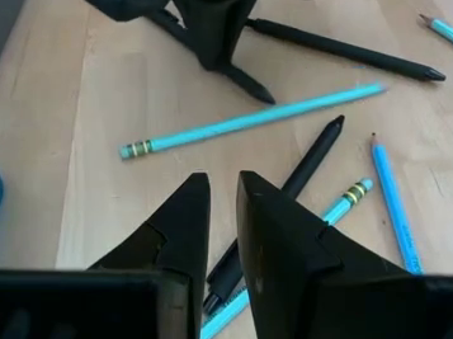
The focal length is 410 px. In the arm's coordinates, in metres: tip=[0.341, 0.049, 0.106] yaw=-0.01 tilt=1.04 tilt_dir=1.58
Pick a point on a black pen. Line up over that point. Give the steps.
Black pen: at (223, 278)
Going straight down, the gripper lands at: (218, 308)
Offset right in the image ~ 0.004 m
Offset up in the image ~ 0.013 m
Image right, in the arm's axes = (cos(yaw), sin(yaw)) = (cos(-0.01), sin(-0.01)) = (1.000, -0.010)
Image up, in the arm's axes = (-sin(yaw), cos(yaw)) = (0.010, 1.000)
Move = offset right * image right + offset up * image up = 0.004 * (1.000, -0.010) + 0.013 * (0.010, 1.000) = (0.004, 0.013) m
Target = tip + move = (0.341, 0.049) + (0.004, 0.013) = (0.345, 0.062) m
Length of the move = sqrt(0.004**2 + 0.013**2) = 0.014 m
Lined up already (within 0.02 m)? 0.014 < 0.02, so yes
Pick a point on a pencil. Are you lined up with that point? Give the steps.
Pencil: at (378, 151)
Going straight down, the gripper lands at: (218, 308)
Offset right in the image ~ 0.100 m
Offset up in the image ~ 0.086 m
Image right, in the arm's axes = (cos(yaw), sin(yaw)) = (cos(-0.01), sin(-0.01)) = (1.000, -0.010)
Image up, in the arm's axes = (-sin(yaw), cos(yaw)) = (0.010, 1.000)
Move = offset right * image right + offset up * image up = 0.100 * (1.000, -0.010) + 0.086 * (0.010, 1.000) = (0.101, 0.085) m
Target = tip + move = (0.341, 0.049) + (0.101, 0.085) = (0.442, 0.134) m
Length of the move = sqrt(0.101**2 + 0.085**2) = 0.132 m
Lined up (within 0.02 m)? 0.132 >= 0.02, so no
